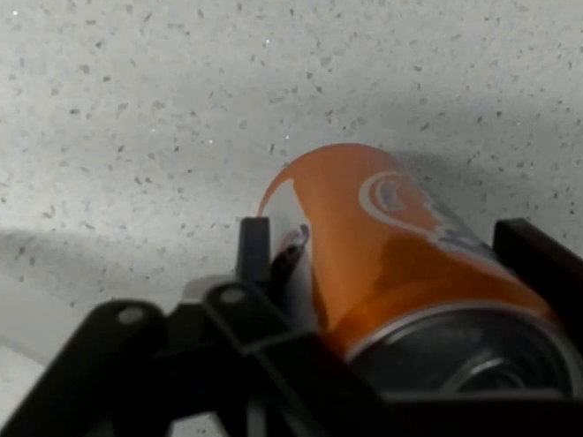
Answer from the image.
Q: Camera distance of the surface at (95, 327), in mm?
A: Roughly 113 millimeters
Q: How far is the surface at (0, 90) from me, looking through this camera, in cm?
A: Roughly 21.7 centimeters
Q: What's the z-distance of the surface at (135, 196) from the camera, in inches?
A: Roughly 9.5 inches
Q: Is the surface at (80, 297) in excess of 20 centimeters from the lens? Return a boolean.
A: True
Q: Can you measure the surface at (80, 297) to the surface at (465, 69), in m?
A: Roughly 0.172 meters
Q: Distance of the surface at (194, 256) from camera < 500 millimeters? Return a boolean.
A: True
